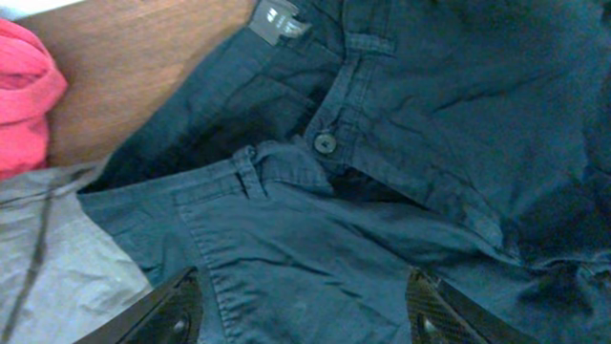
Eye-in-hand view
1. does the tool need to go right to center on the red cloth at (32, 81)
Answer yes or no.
no
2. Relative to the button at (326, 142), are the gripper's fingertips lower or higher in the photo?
lower
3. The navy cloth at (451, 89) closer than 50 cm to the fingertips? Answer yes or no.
yes
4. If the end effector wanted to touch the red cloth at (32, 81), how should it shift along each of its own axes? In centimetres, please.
22.6 cm to the left, 2.8 cm up and 19.0 cm forward
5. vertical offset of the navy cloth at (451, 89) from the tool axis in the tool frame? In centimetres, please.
2.1 cm up
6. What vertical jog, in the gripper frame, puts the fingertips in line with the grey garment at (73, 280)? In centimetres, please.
9.7 cm down
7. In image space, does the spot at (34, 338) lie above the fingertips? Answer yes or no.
no
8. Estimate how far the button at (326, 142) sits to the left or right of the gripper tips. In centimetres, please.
1.7 cm to the right
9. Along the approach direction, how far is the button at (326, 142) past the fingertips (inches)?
6.5 in
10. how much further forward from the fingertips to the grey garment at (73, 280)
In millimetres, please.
96 mm
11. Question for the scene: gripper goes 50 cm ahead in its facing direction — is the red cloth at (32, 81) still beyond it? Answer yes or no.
no
